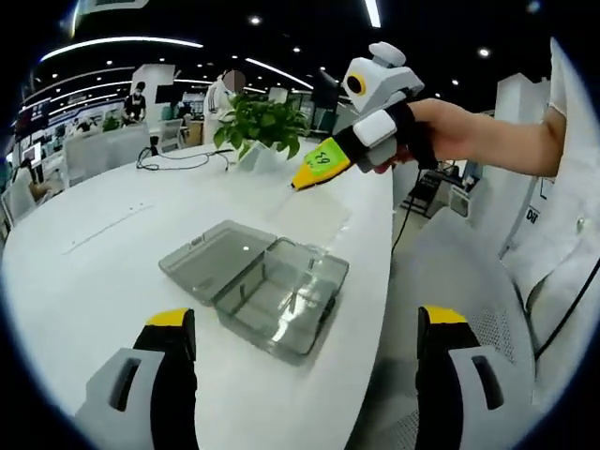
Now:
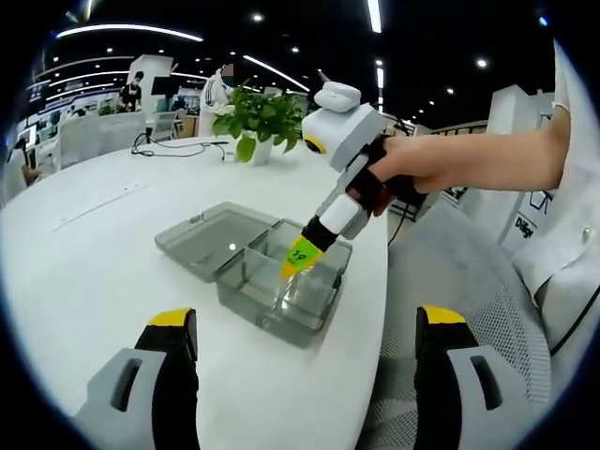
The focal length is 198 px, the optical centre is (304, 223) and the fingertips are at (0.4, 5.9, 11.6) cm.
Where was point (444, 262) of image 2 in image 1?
[447, 269]
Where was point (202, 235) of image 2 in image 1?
[204, 257]
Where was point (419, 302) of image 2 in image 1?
[421, 304]
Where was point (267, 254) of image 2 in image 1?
[264, 275]
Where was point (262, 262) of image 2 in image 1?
[260, 283]
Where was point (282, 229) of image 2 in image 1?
[280, 248]
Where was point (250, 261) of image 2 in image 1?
[248, 282]
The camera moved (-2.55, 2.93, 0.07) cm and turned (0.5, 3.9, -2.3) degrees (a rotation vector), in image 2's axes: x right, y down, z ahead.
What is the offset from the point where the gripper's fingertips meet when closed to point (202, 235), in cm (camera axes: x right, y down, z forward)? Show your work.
In image 1: (204, 257)
Lens distortion: too large to triangulate
Depth ≈ 25.0 cm
Right of the camera ≈ -14.2 cm
Down from the camera ≈ 1.7 cm
From the fingertips = (right, down, depth) − fingertips = (-14.2, 1.7, 25.0) − (0.4, 5.9, 11.6) = (-14.6, -4.2, 13.4) cm
Between the fingers? no
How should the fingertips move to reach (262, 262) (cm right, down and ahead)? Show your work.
In image 1: (260, 283)
Lens distortion: too large to triangulate
Depth ≈ 21.1 cm
Right of the camera ≈ -4.6 cm
Down from the camera ≈ 4.3 cm
From the fingertips = (right, down, depth) − fingertips = (-4.6, 4.3, 21.1) − (0.4, 5.9, 11.6) = (-5.0, -1.6, 9.5) cm
Between the fingers? no
